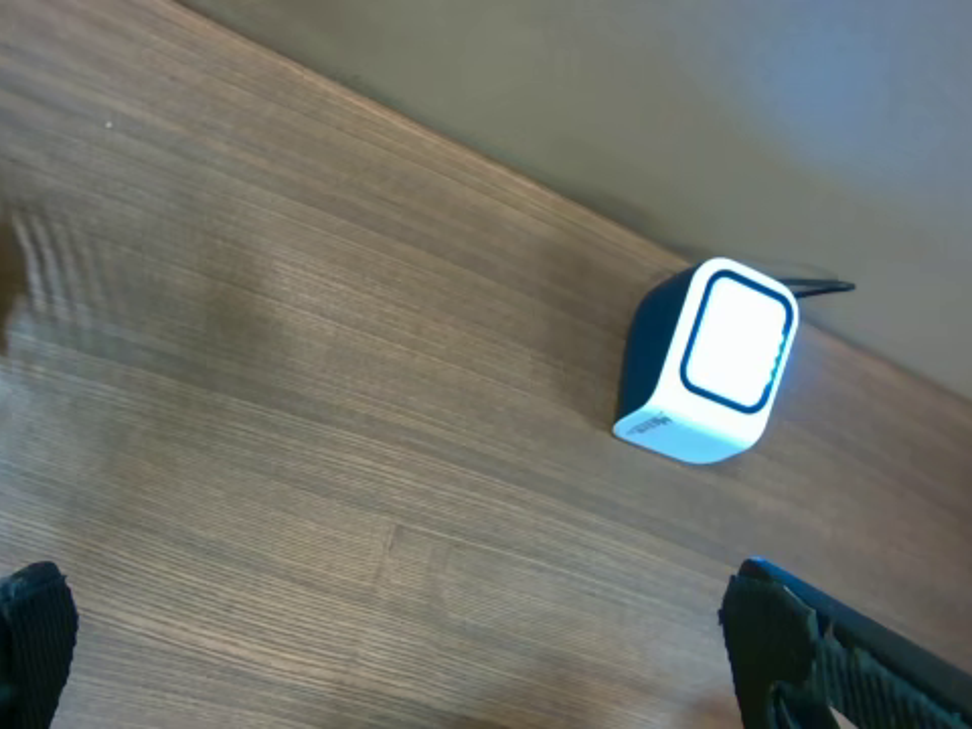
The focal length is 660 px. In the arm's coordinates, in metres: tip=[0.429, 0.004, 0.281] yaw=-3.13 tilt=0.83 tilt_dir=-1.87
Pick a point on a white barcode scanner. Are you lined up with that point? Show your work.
White barcode scanner: at (709, 345)
Where the gripper would land, going straight down: (230, 585)
Gap right in the image ≈ 0.283 m
Gap up in the image ≈ 0.152 m
Image right, in the arm's axes = (cos(yaw), sin(yaw)) = (cos(-3.13), sin(-3.13)) = (-1.000, -0.012)
Image up, in the arm's axes = (-sin(yaw), cos(yaw)) = (0.012, -1.000)
Move = gap right × image right + gap up × image up = 0.283 × (-1.000, -0.012) + 0.152 × (0.012, -1.000) = (-0.281, -0.155) m
Goal = tip + move = (0.429, 0.004) + (-0.281, -0.155) = (0.148, -0.151) m
Distance to move = √((-0.281)² + (-0.155)²) = 0.321 m
Lined up (within 0.02 m)? 0.321 ≥ 0.02, so no
